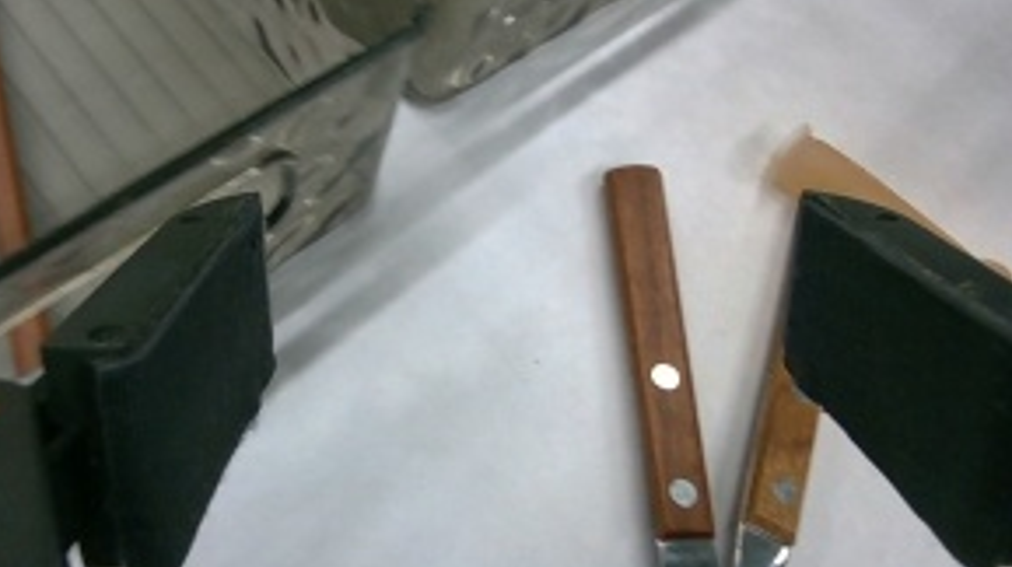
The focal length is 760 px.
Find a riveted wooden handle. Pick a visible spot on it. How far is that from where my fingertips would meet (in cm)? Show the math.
Where the fingertips would meet: at (534, 236), depth ≈ 11.4 cm
Riveted wooden handle: at (786, 414), depth ≈ 19.1 cm
Ahead = object depth - fingertip depth = 19.1 - 11.4 = 7.7 cm
Right of the fingertips ≈ 7.0 cm
Down from the fingertips ≈ 5.0 cm
Distance = √(ahead² + right² + down²) = √(7.7² + 7.0² + 5.0²) = 11.5 cm
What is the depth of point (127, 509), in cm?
6.7
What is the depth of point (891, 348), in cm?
8.1
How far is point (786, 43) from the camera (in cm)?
27.1
